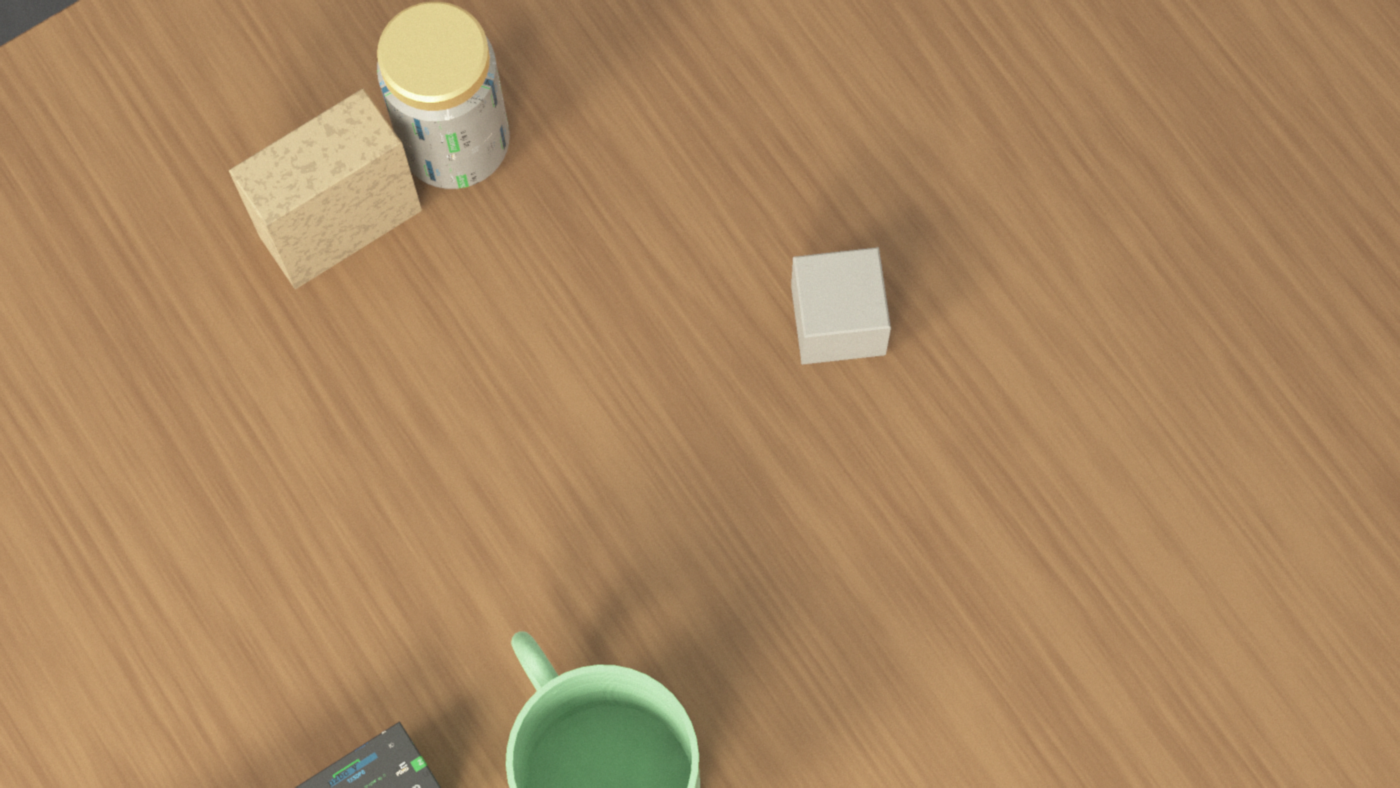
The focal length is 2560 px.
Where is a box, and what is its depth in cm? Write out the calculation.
Position in the image: (328, 188)
Endpoints: (258, 232), (401, 143)
Span in pixels = √((401 − 258)² + (232 − 143)²) = 168 px
Physical span ≈ 8.5 cm
Depth = focal length × physical span / span in pixels = 2560 × 8.5 / 168 = 129.5 cm
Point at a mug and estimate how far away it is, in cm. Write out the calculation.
Position in the image: (598, 729)
Endpoints: (522, 709), (683, 709)
Span in pixels = 683 − 522 = 161 px
Physical span ≈ 7.6 cm
Depth = focal length × physical span / span in pixels = 2560 × 7.6 / 161 = 120.8 cm
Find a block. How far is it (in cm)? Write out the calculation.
Position in the image: (840, 305)
Endpoints: (834, 252), (846, 358)
Span in pixels = √((846 − 834)² + (358 − 252)²) = 107 px
Physical span ≈ 5.7 cm
Depth = focal length × physical span / span in pixels = 2560 × 5.7 / 107 = 136.4 cm
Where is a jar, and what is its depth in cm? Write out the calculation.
Position in the image: (443, 94)
Endpoints: (388, 111), (498, 78)
Span in pixels = √((498 − 388)² + (111 − 78)²) = 115 px
Physical span ≈ 5.7 cm
Depth = focal length × physical span / span in pixels = 2560 × 5.7 / 115 = 126.9 cm
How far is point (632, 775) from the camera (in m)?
1.275
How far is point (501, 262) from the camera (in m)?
1.365
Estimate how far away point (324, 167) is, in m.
1.283
